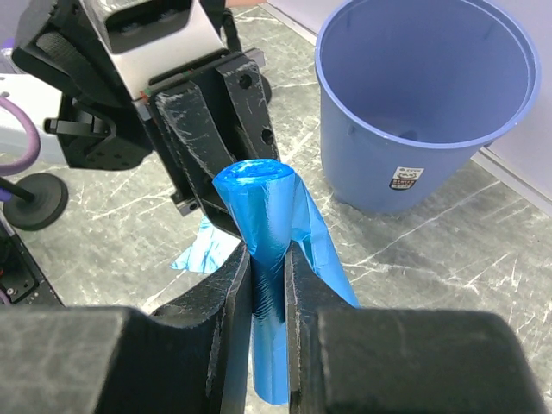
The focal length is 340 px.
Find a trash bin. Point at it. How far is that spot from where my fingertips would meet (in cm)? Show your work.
Where the fingertips would meet: at (270, 247), depth: about 14.9 cm
Trash bin: at (423, 103), depth: about 56.1 cm
Forward = object depth - fingertip depth = 56.1 - 14.9 = 41.2 cm
Right of the fingertips: about 23.9 cm
Down from the fingertips: about -18.7 cm
Distance = sqrt(forward^2 + right^2 + down^2) = sqrt(41.2^2 + 23.9^2 + (-18.7)^2) = 51.2 cm
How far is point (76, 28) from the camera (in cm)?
19.3
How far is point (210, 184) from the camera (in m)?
0.211
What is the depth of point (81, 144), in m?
0.271
